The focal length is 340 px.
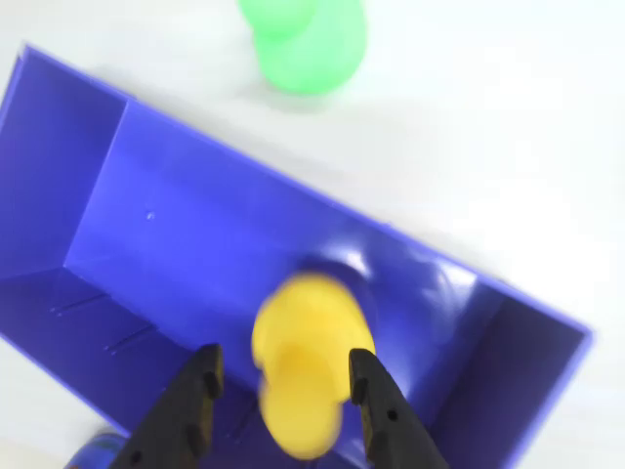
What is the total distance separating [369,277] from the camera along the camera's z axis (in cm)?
17.1

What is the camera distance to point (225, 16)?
191 mm

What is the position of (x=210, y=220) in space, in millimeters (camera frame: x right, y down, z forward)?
(-43, -21, 192)

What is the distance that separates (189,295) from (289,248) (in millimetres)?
65

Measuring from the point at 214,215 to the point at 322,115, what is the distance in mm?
80

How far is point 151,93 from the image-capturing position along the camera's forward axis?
0.658 feet

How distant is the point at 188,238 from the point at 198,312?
4.2cm

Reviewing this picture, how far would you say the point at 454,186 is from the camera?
162 mm

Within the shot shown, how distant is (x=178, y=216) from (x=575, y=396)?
210 millimetres

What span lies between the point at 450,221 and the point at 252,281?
0.10m

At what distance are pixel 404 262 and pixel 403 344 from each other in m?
0.04

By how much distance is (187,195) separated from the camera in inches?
7.70

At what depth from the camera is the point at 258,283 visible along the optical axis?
0.607ft

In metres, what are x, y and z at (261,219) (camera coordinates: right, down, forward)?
(-0.013, -0.020, 0.185)

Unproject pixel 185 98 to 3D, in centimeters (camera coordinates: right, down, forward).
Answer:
(-5.7, -9.1, 19.5)

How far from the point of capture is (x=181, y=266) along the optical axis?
0.20 m

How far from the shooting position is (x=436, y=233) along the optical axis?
0.16m

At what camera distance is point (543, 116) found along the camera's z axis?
0.510 ft
